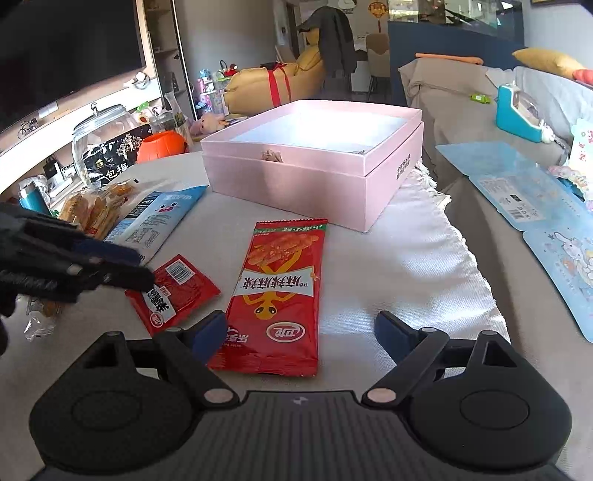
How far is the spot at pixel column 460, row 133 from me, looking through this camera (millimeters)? 680
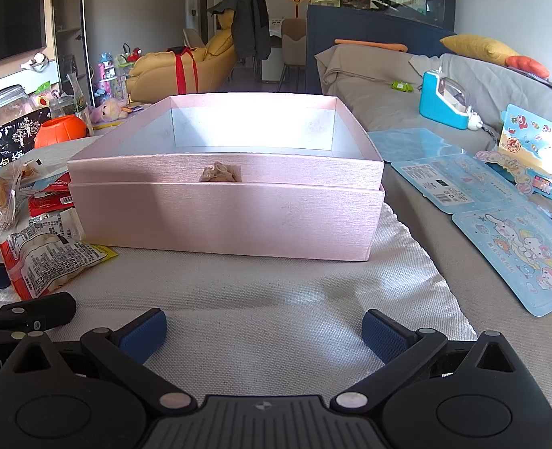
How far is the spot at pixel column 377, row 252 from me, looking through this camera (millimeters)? 190
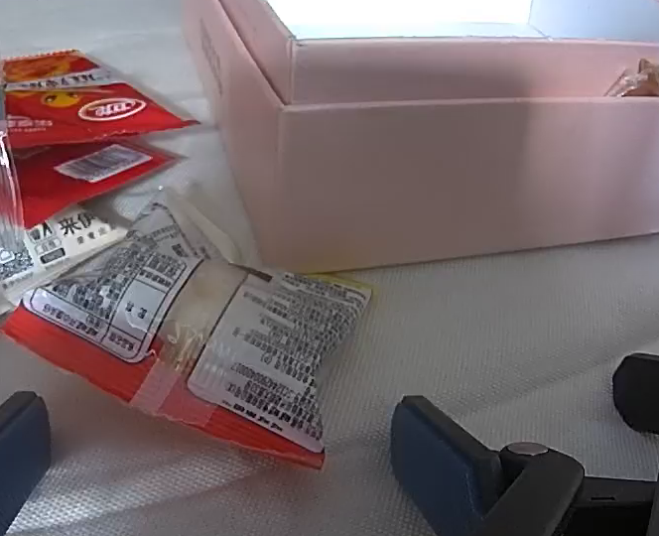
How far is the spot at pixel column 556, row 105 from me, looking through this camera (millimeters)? 193
